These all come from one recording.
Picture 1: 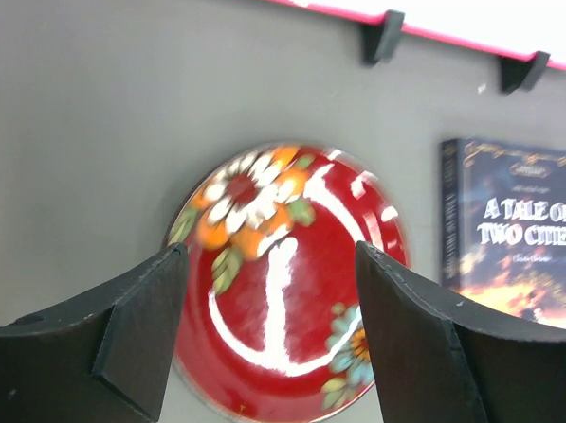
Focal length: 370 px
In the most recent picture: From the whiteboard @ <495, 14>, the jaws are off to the left as seen in the photo.
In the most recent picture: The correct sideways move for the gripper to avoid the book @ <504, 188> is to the left.
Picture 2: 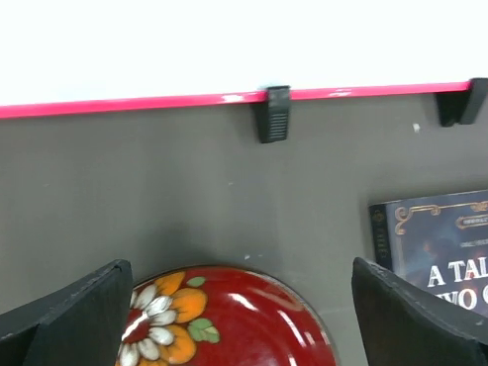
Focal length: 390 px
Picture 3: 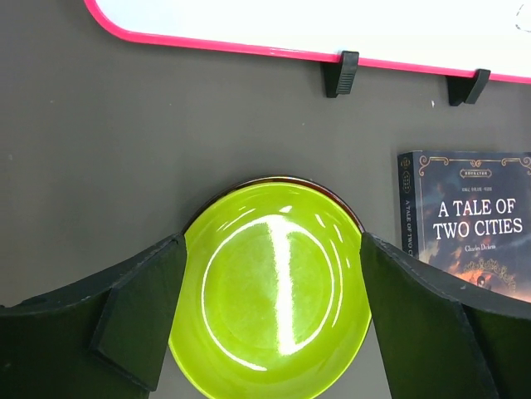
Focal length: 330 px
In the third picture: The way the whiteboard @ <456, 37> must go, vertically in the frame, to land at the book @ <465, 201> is down.
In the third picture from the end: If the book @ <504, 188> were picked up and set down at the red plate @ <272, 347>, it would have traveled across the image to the left.
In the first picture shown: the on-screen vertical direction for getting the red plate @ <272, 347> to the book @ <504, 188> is up
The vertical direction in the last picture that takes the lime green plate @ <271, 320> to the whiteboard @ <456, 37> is up.
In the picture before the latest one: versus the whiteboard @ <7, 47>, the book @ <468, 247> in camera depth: farther
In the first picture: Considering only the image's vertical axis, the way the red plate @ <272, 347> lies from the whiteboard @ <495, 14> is down.
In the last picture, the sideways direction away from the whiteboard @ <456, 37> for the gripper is left.
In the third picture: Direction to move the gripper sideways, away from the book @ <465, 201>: left.
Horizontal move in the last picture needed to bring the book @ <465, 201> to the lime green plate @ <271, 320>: left.
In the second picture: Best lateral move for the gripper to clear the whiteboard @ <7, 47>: right.
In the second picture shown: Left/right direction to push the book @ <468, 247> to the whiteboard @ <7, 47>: left.
